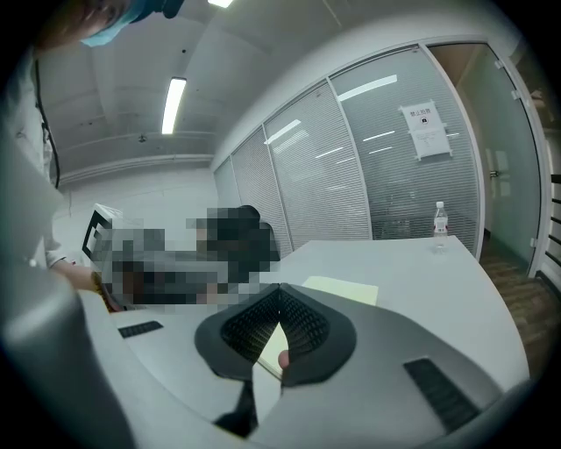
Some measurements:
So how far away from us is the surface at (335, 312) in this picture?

0.06 m.

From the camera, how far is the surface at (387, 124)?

0.82 m.

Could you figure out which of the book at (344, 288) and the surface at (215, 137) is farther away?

The surface at (215, 137).

